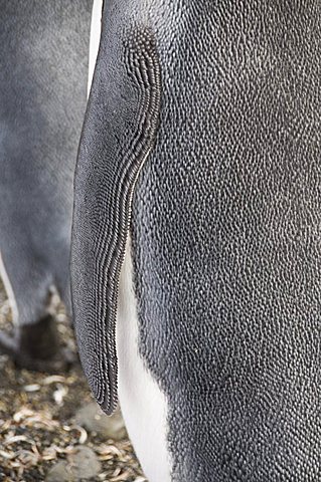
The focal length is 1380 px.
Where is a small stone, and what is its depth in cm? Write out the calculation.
Location: (101, 422)
Endpoints: (77, 411), (126, 433)
Size in pixels = sqrt((126 - 77)**2 + (433 - 411)**2) = 54 px
Real size ~ 5.0 cm
Distance from the camera = focal length * real size / size in pixels = 1380 * 5.0 / 54 = 127.8 cm
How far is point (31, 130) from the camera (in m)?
1.240
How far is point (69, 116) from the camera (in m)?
1.236
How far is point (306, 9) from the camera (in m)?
0.910
